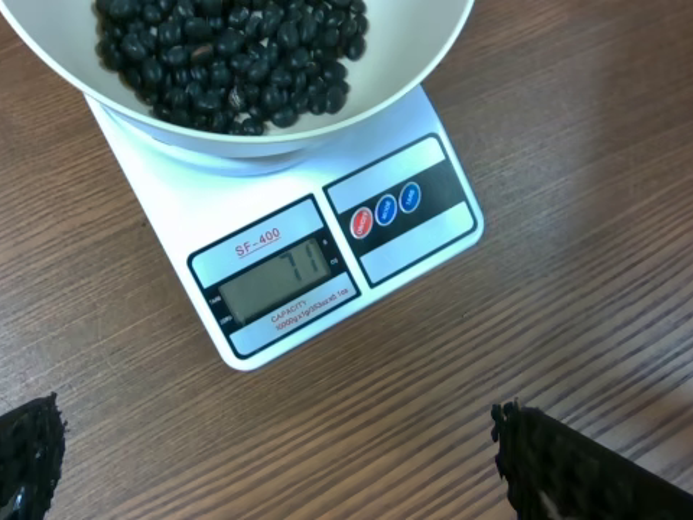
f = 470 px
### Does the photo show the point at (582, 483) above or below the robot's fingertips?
The point at (582, 483) appears below the robot's fingertips in the photo.

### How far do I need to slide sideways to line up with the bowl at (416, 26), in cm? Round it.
Close to 5 cm to the right.

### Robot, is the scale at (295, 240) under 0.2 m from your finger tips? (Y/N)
Y

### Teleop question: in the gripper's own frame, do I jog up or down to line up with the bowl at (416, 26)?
The gripper should go up.

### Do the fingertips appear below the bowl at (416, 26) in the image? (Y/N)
Y.

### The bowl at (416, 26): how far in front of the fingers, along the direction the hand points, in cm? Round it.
Looks like 13 cm.

